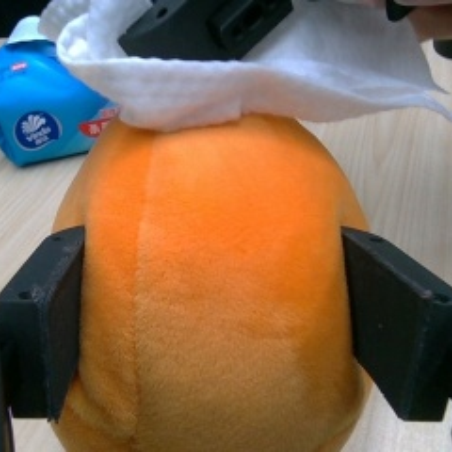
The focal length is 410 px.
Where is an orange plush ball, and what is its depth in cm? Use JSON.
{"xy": [215, 206], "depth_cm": 8.1}
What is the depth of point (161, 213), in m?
0.08
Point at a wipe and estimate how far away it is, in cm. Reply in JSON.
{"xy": [46, 115], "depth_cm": 29.7}
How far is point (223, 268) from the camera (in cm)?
7.8
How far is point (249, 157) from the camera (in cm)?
8.7
